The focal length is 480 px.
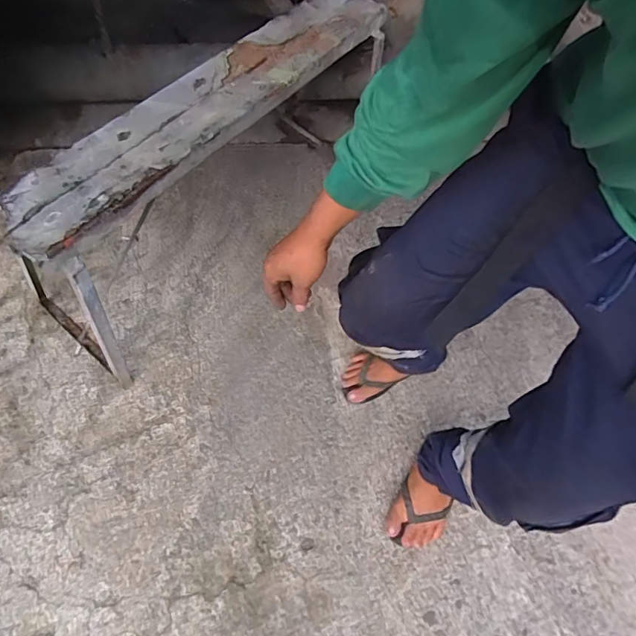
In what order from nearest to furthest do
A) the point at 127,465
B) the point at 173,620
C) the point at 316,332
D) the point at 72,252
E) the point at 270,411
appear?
the point at 72,252, the point at 173,620, the point at 127,465, the point at 270,411, the point at 316,332

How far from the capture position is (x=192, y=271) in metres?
1.258

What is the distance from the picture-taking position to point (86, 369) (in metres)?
1.097

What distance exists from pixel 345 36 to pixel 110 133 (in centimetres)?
60.9

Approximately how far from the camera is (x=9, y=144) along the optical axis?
1.500 meters

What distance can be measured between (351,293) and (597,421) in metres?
0.324

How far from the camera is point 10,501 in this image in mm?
955

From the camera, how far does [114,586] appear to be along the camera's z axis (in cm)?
92.2

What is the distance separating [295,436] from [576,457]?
0.644 m

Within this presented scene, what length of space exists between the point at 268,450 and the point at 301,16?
1006 mm

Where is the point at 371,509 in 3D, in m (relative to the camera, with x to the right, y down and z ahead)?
(0.105, 0.400, 1.069)

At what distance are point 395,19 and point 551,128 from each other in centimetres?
112.6

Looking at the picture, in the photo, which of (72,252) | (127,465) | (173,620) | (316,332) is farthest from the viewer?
(316,332)

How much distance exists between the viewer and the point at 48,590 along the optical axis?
898mm

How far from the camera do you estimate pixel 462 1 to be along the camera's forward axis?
0.291 metres

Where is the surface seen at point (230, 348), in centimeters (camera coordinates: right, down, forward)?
(-22.3, 7.3, 117.0)

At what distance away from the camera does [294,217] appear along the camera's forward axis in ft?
4.671

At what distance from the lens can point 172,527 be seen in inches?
38.49

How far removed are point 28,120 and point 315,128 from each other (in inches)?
39.16

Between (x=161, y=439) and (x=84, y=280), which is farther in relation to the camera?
(x=161, y=439)

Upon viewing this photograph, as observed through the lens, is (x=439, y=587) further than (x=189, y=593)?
Yes

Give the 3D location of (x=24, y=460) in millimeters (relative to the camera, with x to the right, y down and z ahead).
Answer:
(-645, 311, 989)
